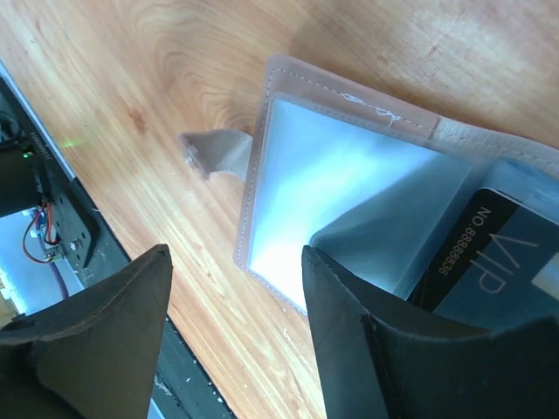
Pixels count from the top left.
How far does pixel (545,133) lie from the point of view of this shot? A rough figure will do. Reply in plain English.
The estimated depth of pixel (545,133) from the camera is 101 millimeters.

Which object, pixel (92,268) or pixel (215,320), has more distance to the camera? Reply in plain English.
Seen from the camera, of pixel (92,268) and pixel (215,320) the further one is pixel (92,268).

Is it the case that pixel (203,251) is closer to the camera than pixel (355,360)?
No.

